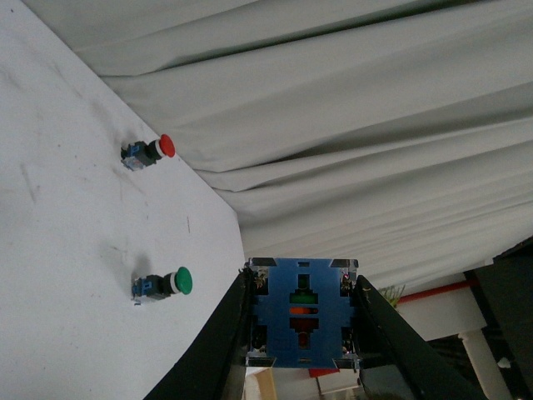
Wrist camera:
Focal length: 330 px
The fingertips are 27 centimeters off the table.
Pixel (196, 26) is 18 centimeters above the table.
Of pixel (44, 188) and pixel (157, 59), pixel (157, 59) is higher.
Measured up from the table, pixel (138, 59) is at 8 centimeters.
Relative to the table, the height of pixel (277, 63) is 27 centimeters.
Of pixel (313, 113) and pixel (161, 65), pixel (313, 113) is higher.
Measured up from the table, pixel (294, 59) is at 29 centimeters.
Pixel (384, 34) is 43 centimeters above the table.
